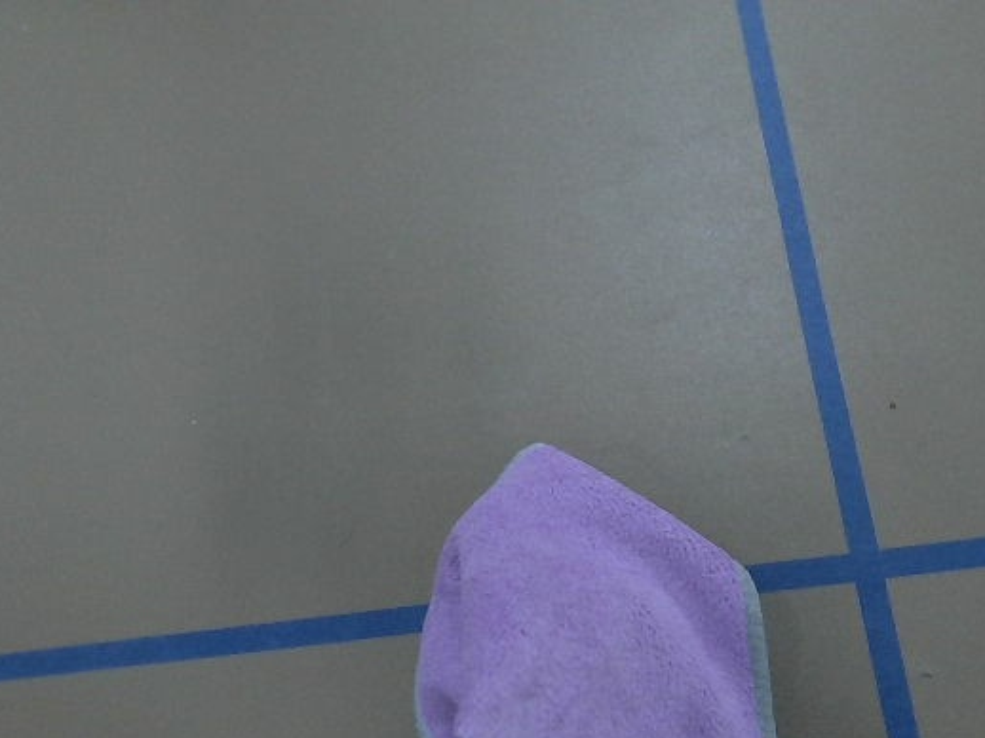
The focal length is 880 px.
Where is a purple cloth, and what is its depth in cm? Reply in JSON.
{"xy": [596, 699], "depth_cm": 24.8}
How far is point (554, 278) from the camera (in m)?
0.355
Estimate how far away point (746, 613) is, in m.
0.295
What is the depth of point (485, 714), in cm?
21.0
